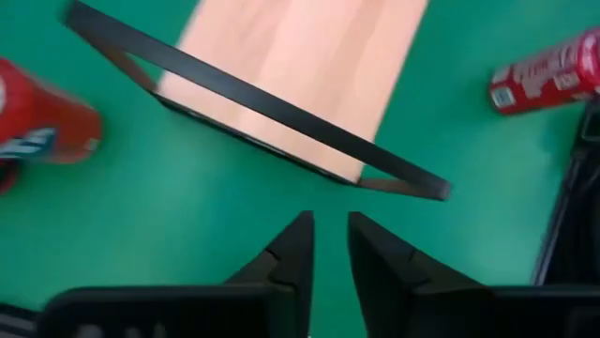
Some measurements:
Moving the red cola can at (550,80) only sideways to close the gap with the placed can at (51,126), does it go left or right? left
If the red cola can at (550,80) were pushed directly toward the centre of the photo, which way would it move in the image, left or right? left
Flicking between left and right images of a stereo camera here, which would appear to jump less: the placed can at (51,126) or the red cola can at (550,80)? the red cola can
